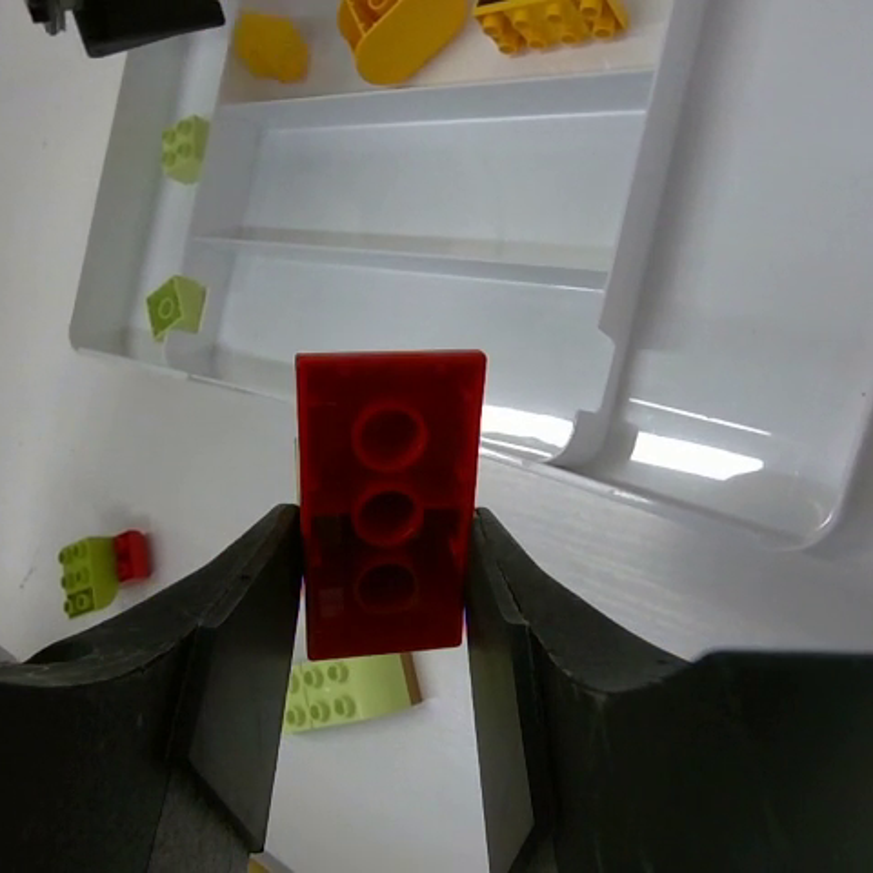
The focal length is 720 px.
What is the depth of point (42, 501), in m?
0.56
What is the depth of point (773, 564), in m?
0.26
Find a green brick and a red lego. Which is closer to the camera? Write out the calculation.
Green brick: pixel (186, 140), depth ≈ 46.1 cm
Red lego: pixel (388, 419), depth ≈ 12.1 cm
Depths: 12.1 < 46.1
Answer: red lego
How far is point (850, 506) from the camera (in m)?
0.25
